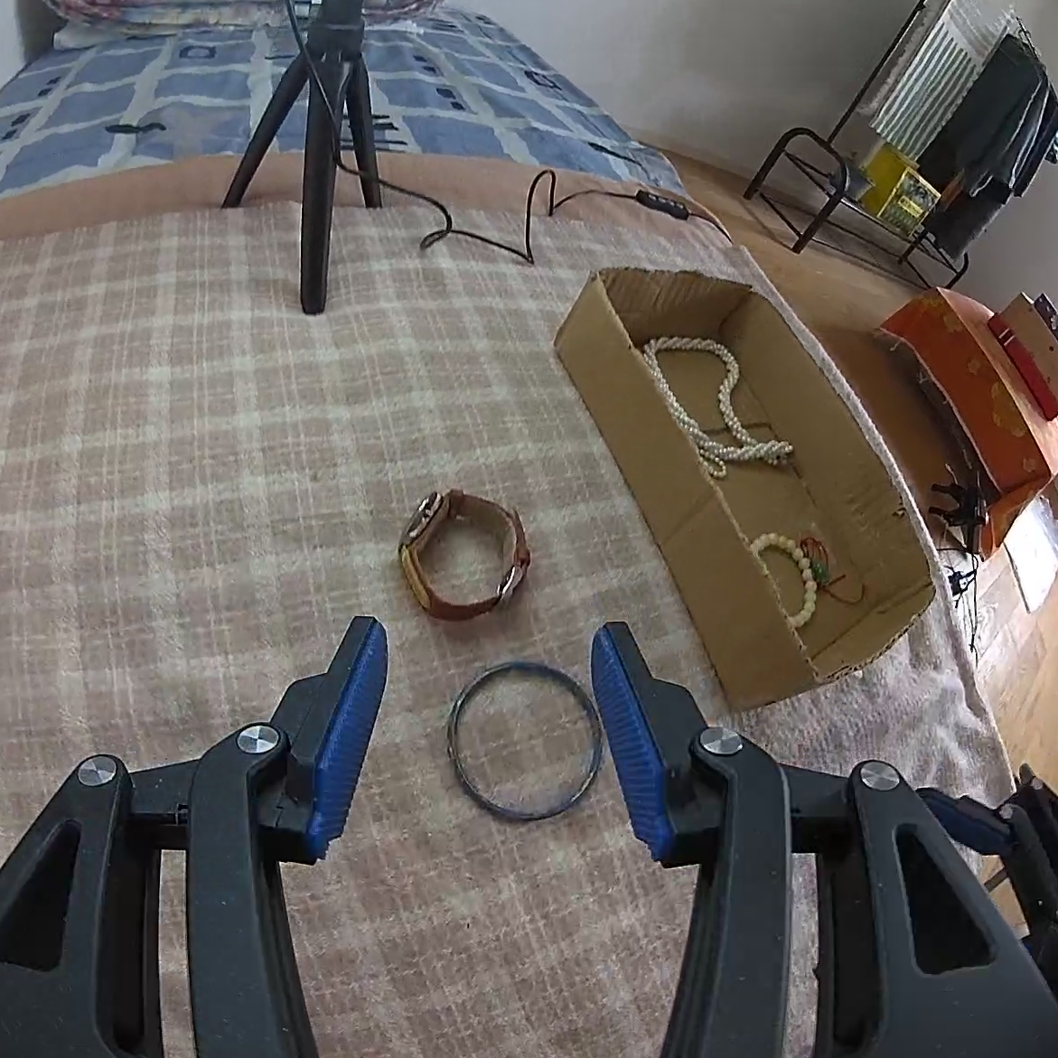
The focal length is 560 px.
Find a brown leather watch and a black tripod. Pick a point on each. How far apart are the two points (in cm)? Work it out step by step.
Brown leather watch: at (440, 507), depth: about 25.1 cm
Black tripod: at (330, 54), depth: about 23.2 cm
Offset in the image plane: about 26.1 cm
Depth offset = 25.1 - 23.2 = 1.9 cm
Distance = sqrt(offset in the image plane^2 + depth offset^2) = sqrt(26.1^2 + 1.9^2) = 26.2 cm
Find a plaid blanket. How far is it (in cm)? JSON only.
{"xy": [79, 495], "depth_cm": 21.1}
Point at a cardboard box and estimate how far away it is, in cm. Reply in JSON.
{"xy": [837, 491], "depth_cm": 33.9}
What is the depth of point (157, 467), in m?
0.233
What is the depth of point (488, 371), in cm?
32.5
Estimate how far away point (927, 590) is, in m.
0.268
